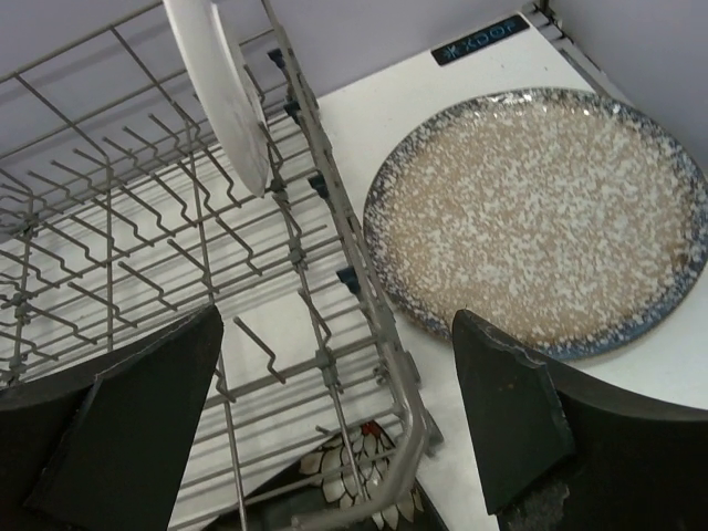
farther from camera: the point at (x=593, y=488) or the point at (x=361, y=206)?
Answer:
point at (x=361, y=206)
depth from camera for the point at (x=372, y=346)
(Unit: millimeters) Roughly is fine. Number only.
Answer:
370
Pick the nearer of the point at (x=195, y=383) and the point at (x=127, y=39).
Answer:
point at (x=195, y=383)
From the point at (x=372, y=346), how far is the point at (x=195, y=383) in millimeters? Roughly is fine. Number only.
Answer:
253
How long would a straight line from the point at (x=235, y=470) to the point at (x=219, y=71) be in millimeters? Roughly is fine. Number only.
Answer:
290
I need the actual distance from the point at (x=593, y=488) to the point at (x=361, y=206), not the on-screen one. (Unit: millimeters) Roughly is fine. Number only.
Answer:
387
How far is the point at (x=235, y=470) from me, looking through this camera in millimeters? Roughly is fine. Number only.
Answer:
323
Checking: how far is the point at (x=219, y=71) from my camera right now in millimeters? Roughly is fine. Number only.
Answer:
300
